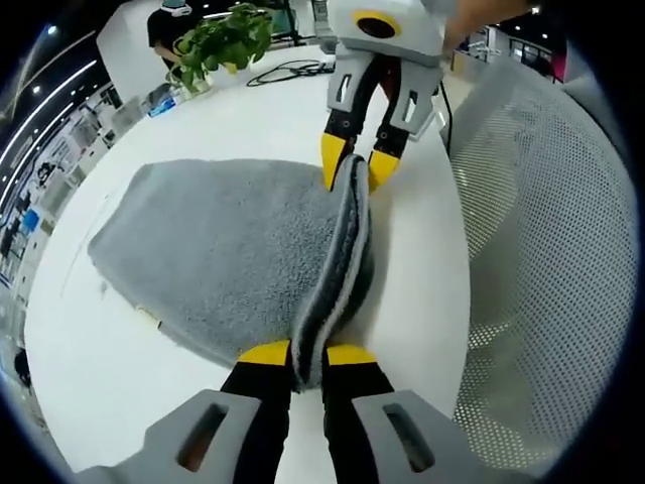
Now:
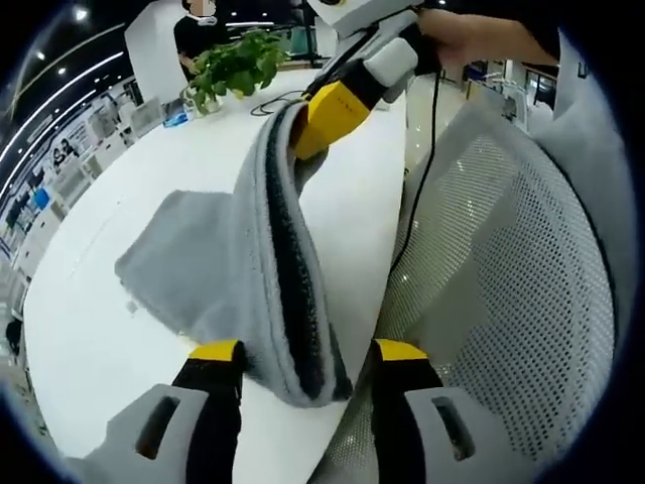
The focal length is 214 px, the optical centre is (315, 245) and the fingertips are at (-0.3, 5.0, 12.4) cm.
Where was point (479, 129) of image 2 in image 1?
[514, 80]
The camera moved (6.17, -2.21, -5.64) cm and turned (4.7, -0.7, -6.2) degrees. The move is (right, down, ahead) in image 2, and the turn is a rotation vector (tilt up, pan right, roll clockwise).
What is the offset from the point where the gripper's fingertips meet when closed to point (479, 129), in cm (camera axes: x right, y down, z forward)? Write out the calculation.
Match in image 1: (514, 80)
Lens distortion: too large to triangulate
Depth by eye: about 16.0 cm
Right of the camera: about 18.4 cm
Down from the camera: about -13.0 cm
From the fingertips = (right, down, depth) - fingertips = (18.4, -13.0, 16.0) - (-0.3, 5.0, 12.4) = (18.7, -18.0, 3.6) cm
Between the fingers? no
